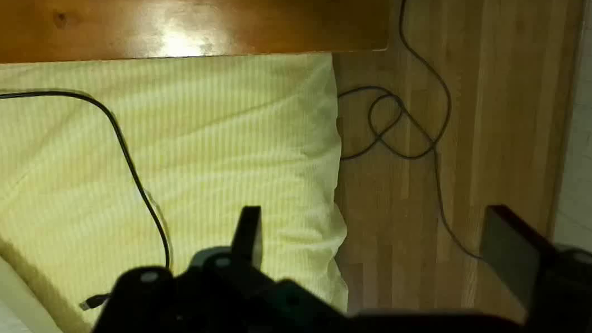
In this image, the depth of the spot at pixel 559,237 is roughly 151.5 cm.
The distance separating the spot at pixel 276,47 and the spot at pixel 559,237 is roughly 155.3 cm.
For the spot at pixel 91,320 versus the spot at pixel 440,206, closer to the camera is the spot at pixel 91,320.
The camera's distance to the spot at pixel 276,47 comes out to 37.5 cm.
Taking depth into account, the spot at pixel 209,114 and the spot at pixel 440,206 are 114.5 cm apart.
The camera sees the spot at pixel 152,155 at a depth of 48.7 cm.
